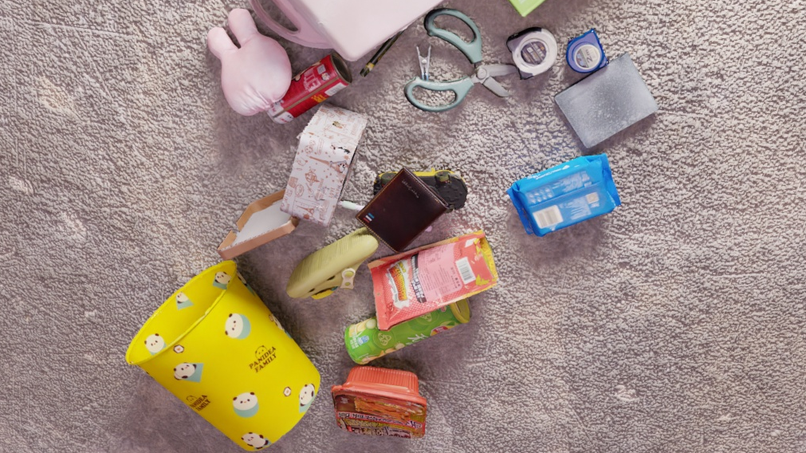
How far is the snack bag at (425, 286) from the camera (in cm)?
117.9
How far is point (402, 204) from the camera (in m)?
1.130
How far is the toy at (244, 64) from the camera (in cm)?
108.7
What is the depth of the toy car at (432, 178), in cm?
115.1
